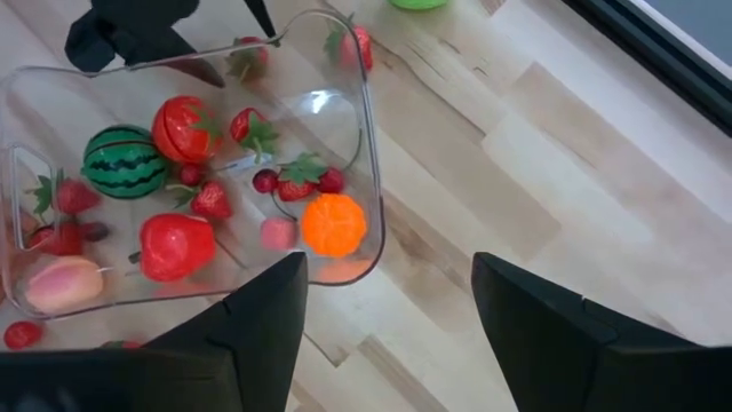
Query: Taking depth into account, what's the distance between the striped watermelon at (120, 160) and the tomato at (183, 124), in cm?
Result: Straight line: 5.6 centimetres.
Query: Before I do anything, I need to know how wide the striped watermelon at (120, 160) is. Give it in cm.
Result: 5.4 centimetres, roughly.
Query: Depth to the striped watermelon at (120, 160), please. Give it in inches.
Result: Approximately 11.3 inches.
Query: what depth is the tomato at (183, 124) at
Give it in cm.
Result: Close to 29.0 centimetres.
